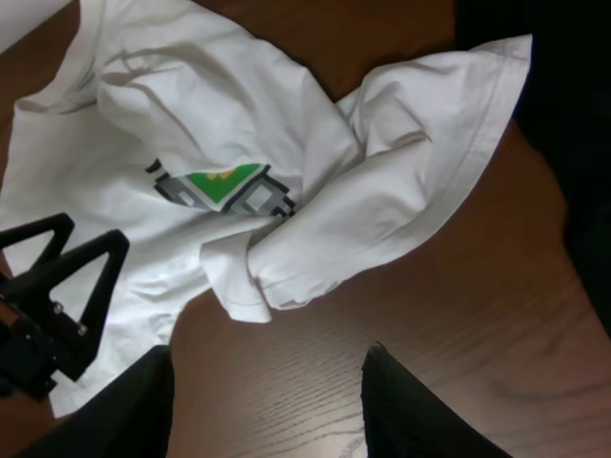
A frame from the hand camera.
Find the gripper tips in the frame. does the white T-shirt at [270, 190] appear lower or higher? higher
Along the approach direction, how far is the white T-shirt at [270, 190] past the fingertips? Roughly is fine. 0.29 meters
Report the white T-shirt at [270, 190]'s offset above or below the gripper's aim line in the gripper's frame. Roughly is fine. down 0.05 meters
